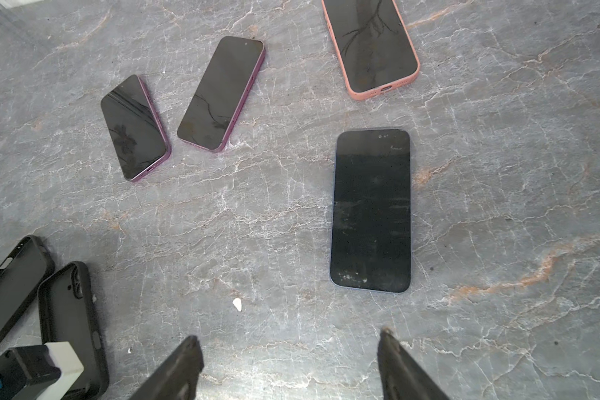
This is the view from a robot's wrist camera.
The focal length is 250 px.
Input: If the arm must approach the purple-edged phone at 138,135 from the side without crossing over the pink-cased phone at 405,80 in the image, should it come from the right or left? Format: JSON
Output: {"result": "left"}
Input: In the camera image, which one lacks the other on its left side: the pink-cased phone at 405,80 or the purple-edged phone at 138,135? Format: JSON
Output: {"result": "the purple-edged phone"}
